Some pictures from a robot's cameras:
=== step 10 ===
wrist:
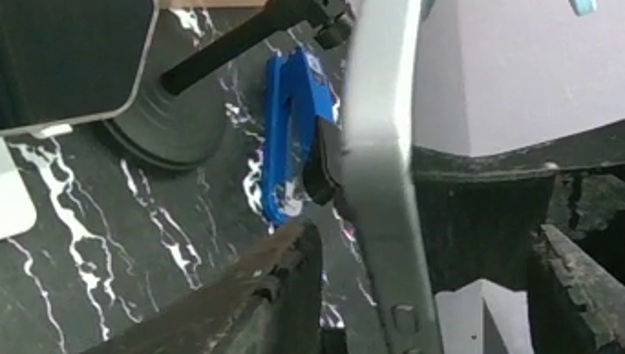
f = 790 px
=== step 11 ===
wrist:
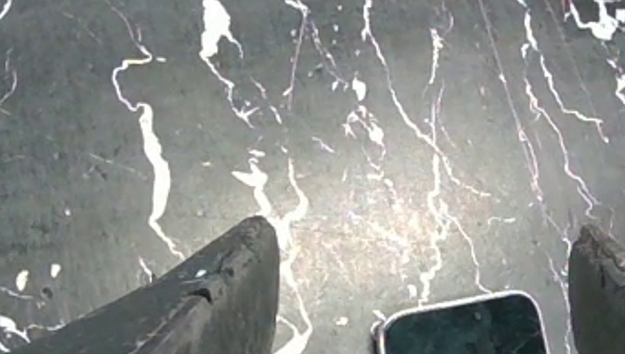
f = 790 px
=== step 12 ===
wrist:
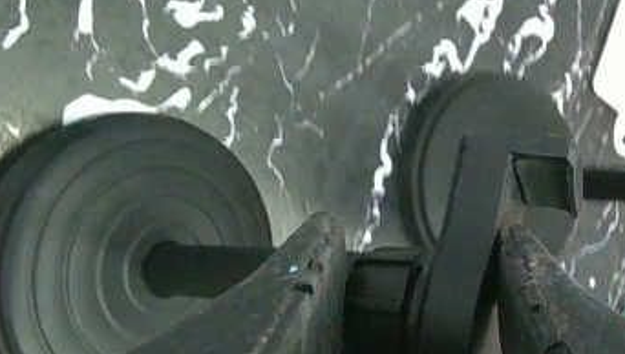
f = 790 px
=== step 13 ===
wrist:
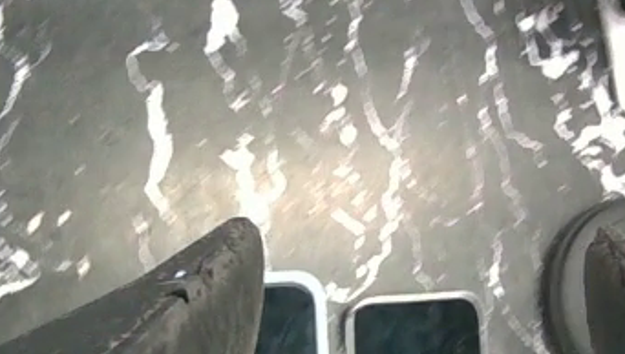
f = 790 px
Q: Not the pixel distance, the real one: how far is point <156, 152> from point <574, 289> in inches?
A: 8.8 inches.
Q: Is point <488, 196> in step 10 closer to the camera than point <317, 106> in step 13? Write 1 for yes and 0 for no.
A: 1
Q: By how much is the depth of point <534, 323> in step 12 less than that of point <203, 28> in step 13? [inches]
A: 12.0 inches.
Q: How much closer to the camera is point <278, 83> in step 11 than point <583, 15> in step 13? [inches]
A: 4.3 inches.
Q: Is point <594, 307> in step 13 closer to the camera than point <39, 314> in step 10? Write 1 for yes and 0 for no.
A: 1
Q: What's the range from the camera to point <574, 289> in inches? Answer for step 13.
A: 16.1 inches.
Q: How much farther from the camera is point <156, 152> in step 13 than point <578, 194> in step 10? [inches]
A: 7.7 inches.
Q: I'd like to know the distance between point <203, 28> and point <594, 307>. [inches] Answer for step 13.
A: 11.9 inches.
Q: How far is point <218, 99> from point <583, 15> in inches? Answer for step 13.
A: 8.8 inches.
